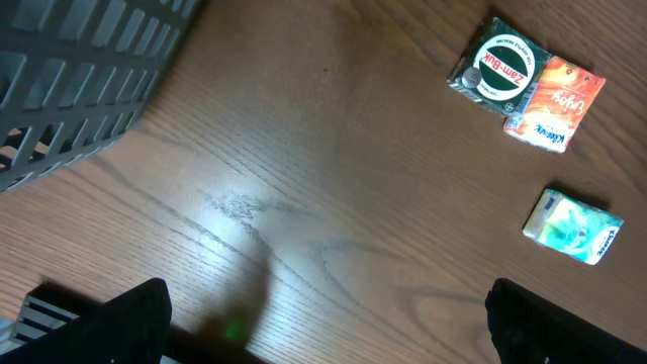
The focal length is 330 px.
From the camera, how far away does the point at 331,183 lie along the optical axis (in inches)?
13.03

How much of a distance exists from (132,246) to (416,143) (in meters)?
0.309

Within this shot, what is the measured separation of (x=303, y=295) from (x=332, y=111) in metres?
0.199

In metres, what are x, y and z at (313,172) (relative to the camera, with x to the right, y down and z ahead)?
(-0.012, -0.011, 0.328)

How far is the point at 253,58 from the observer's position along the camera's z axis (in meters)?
0.302

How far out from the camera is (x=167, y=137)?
315mm

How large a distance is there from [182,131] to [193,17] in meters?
0.104

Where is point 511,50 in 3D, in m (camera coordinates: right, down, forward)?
(0.161, -0.116, 0.284)

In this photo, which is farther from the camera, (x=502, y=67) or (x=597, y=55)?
(x=597, y=55)

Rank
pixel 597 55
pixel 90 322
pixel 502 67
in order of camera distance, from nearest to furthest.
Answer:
pixel 90 322, pixel 502 67, pixel 597 55

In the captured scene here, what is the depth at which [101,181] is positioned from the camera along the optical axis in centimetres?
32.3

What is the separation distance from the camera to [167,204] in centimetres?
33.1

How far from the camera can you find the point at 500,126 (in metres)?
0.323

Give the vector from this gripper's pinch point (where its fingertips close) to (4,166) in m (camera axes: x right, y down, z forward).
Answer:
(-0.156, -0.042, 0.064)

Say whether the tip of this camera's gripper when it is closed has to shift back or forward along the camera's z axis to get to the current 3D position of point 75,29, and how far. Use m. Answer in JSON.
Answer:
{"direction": "forward", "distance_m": 0.052}

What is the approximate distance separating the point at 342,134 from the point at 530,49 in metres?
0.181

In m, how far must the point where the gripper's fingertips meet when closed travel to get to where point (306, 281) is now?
0.271

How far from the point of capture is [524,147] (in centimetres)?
32.9

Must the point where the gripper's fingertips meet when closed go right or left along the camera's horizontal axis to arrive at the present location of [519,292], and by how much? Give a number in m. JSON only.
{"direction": "right", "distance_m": 0.049}

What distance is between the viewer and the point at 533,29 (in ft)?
0.997

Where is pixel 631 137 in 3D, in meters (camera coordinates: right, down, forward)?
(0.310, -0.047, 0.330)

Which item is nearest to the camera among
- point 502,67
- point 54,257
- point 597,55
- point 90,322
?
point 90,322

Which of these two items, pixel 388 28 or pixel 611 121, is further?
pixel 611 121

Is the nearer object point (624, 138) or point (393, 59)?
point (393, 59)

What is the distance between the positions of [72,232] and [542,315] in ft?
1.332

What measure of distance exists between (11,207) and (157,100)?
0.618 feet

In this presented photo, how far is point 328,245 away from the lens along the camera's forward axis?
0.346 meters
